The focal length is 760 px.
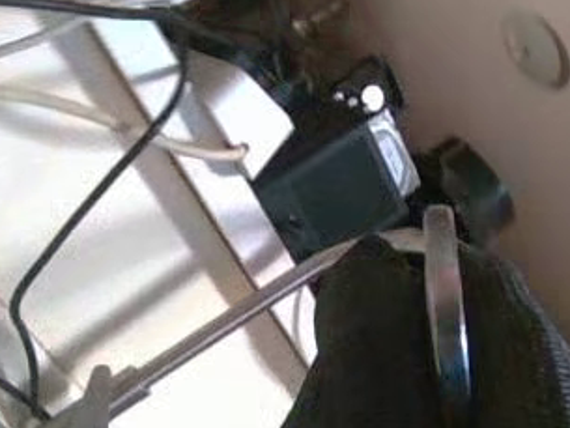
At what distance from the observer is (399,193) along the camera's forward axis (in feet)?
2.492

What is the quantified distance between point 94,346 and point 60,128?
17.8 centimetres

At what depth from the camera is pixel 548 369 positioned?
6.7 cm

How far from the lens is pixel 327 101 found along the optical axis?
0.761m

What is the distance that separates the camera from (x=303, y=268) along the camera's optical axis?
0.576 m

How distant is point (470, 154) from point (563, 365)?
2.641 ft

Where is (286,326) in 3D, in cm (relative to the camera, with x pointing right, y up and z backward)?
(0.2, -9.7, -65.1)

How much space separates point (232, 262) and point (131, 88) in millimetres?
173

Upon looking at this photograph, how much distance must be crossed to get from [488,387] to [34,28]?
0.491 meters

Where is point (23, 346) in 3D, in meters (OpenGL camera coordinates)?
(-0.188, -0.096, -0.562)

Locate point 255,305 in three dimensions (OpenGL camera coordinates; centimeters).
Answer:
(-2.2, -6.8, -56.6)

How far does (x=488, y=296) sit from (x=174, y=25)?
0.459m

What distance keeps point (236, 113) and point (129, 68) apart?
2.97 inches

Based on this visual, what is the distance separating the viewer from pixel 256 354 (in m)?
0.673

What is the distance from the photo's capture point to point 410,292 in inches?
3.16

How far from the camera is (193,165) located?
562 millimetres

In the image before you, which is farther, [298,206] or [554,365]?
[298,206]

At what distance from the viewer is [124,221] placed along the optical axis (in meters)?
0.580

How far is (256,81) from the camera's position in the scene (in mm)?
541
